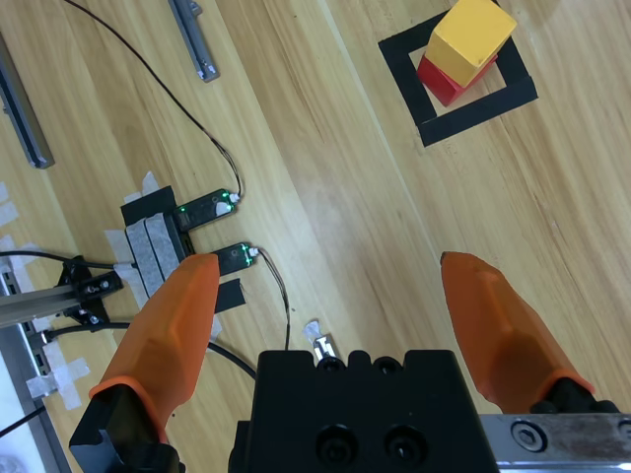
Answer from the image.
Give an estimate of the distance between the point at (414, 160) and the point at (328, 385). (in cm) 29.8 centimetres
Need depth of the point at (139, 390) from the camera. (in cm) 8.6 centimetres
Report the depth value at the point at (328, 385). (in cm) 7.4 centimetres
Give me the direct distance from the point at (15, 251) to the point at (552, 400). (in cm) 47.1 centimetres
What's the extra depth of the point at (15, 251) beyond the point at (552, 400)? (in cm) 30.1 centimetres
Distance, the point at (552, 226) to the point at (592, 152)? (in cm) 6.9 centimetres
